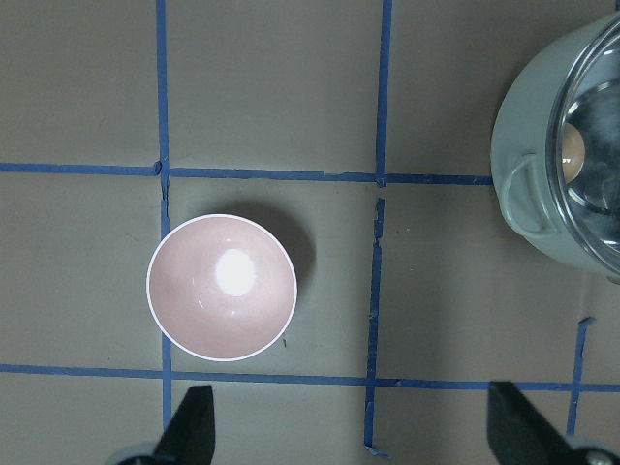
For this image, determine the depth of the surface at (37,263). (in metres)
0.52 m.
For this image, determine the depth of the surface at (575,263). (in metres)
0.41 m.
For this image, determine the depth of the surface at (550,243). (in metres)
0.40 m.
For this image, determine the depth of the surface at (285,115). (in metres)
0.49 m.
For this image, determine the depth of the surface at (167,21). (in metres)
0.48 m.
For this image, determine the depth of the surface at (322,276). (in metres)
0.51 m.
